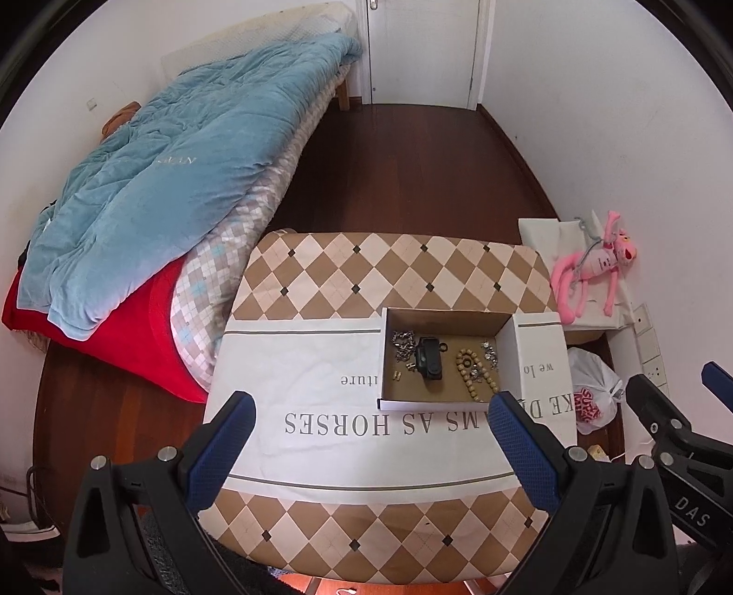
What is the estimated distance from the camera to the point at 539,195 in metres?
1.218

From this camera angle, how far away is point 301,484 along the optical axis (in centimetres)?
30.8

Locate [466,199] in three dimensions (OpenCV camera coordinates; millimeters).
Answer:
(479, -474, 1254)

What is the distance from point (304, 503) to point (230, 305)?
0.374 meters

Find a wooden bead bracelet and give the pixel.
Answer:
(475,378)

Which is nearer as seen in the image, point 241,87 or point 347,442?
point 347,442

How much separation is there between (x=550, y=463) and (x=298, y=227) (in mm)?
1231

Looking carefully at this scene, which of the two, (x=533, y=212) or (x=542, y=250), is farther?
(x=533, y=212)

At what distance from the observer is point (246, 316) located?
1.463 ft

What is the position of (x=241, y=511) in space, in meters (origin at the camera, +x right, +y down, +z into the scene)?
(-0.176, 0.293, 0.283)

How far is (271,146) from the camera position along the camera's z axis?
585 mm

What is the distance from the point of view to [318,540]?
264 millimetres

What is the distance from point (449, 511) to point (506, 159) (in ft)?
5.942

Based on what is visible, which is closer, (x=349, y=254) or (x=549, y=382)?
(x=549, y=382)

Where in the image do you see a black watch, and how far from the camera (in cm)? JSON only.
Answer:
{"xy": [429, 364], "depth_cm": 33.6}

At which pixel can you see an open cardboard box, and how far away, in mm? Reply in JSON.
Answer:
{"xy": [508, 339], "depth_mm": 356}

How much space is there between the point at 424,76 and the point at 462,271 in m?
2.078

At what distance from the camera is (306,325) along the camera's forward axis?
0.433m

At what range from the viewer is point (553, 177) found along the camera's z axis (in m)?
1.063

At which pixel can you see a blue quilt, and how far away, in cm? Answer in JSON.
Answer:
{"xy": [173, 181], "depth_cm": 42.0}

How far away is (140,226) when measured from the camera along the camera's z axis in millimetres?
381

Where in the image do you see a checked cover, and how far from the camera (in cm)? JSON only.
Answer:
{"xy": [368, 274], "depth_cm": 47.7}
